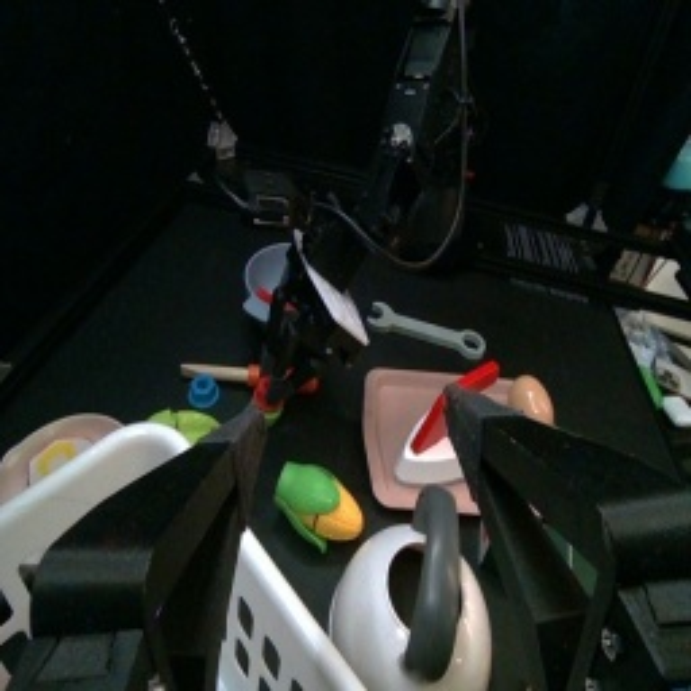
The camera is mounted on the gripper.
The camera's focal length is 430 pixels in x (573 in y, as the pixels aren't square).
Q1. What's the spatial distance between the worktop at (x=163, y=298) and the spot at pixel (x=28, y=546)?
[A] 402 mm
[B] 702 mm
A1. [A] 402 mm

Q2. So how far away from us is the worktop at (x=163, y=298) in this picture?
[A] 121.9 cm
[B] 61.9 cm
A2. [B] 61.9 cm

